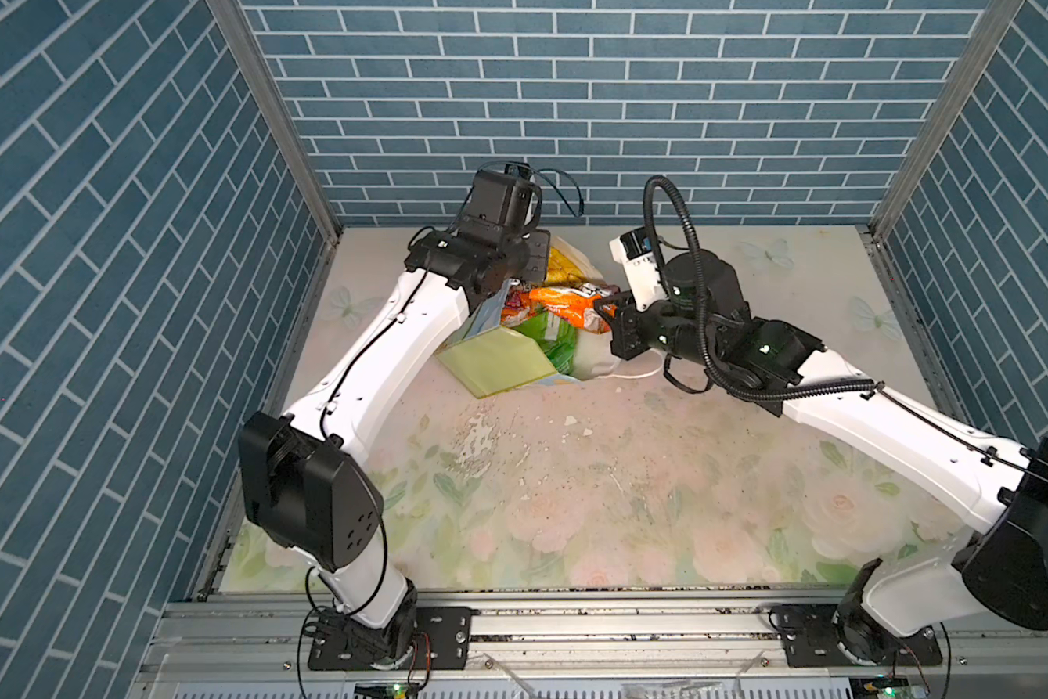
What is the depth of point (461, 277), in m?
0.549
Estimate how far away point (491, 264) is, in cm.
58.4
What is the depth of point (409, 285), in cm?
54.2
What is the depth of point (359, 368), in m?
0.486
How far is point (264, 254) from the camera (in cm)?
103.5
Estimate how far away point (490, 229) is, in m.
0.614
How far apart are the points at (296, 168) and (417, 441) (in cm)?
60.3
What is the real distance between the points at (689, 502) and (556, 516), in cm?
20.1
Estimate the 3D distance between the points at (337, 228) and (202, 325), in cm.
46.3
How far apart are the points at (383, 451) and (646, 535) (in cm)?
43.7
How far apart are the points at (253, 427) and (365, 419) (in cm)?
8.2
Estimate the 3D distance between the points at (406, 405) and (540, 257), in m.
0.421
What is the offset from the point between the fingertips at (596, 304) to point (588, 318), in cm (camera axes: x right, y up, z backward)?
-0.9, -1.9, -0.2
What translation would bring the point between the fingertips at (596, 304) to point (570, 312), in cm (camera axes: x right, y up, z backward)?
-3.4, -1.1, 0.4
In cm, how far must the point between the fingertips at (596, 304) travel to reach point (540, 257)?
9.6
